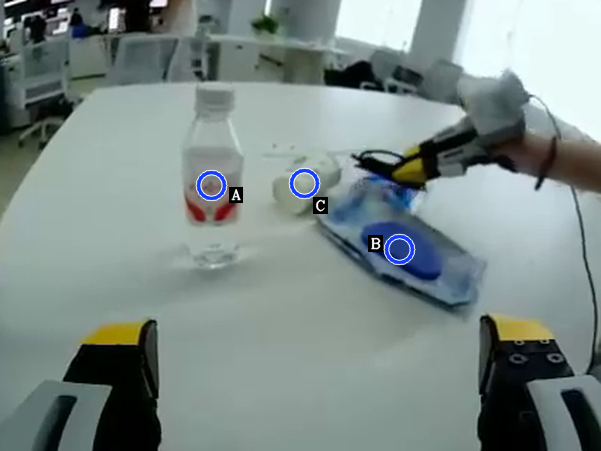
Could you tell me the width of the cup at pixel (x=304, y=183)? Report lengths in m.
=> Close to 0.057 m.
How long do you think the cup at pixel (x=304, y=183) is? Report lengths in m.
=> Estimated 0.105 m.
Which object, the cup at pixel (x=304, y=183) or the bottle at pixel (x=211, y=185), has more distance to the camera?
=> The cup is more distant.
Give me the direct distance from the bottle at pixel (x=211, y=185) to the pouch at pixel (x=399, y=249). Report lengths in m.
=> Estimated: 0.231 m.
